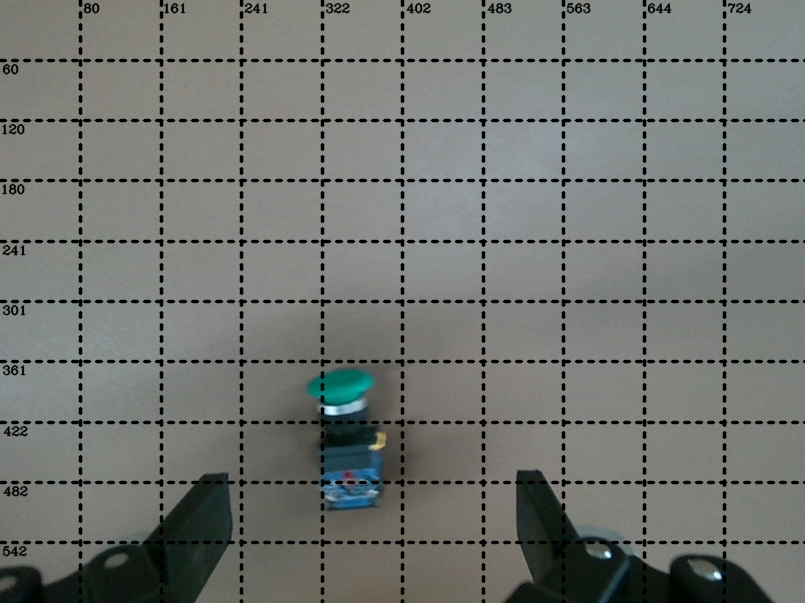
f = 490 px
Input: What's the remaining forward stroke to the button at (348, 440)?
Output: About 4.9 inches.
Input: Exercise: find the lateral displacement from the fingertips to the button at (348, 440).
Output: Left: 0.9 inches.
